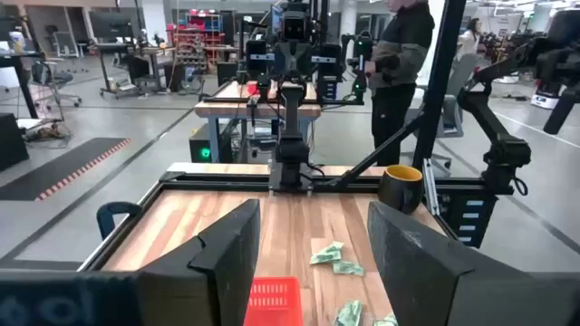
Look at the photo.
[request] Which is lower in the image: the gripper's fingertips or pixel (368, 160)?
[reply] The gripper's fingertips
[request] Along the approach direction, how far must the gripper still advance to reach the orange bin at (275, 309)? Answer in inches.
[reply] Roughly 10.1 in
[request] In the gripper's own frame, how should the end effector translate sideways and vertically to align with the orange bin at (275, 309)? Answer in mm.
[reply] Left by 38 mm and down by 311 mm
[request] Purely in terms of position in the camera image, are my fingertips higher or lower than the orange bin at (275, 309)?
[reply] Higher
